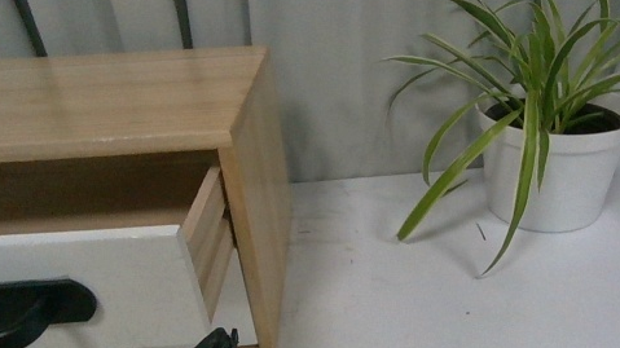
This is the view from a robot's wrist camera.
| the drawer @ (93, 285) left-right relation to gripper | left |
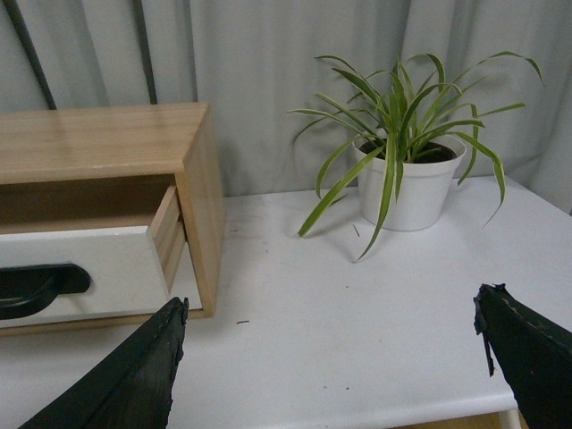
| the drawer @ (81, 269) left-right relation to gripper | left |
